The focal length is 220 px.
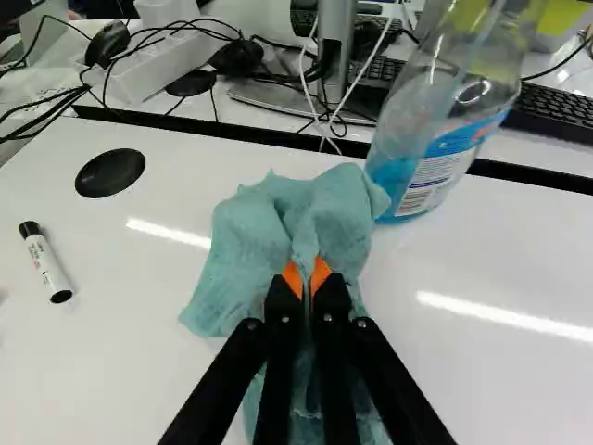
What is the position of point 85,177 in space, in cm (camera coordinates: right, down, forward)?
(-28.0, -6.8, 27.8)

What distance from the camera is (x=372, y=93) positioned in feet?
1.01

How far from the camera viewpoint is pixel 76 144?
1.026 feet

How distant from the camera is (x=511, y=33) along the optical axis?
0.12 metres

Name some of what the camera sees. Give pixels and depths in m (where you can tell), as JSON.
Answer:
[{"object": "black disc", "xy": [109, 172], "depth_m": 0.280}, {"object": "green towel", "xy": [251, 251]}]

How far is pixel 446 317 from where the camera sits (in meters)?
0.19

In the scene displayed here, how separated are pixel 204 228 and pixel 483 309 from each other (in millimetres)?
279

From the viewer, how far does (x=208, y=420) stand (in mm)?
83

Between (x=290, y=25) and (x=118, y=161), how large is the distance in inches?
13.84

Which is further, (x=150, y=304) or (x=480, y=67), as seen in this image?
(x=150, y=304)

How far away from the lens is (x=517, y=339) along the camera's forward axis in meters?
0.18

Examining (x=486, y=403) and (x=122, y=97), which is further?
(x=122, y=97)

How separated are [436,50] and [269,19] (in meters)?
0.37

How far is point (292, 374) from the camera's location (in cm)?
10.2

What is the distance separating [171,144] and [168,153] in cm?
1.9

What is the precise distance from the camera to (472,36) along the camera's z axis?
4.68 inches

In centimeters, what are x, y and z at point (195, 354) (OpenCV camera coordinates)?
(-8.6, 9.9, 17.5)

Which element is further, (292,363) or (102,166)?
(102,166)
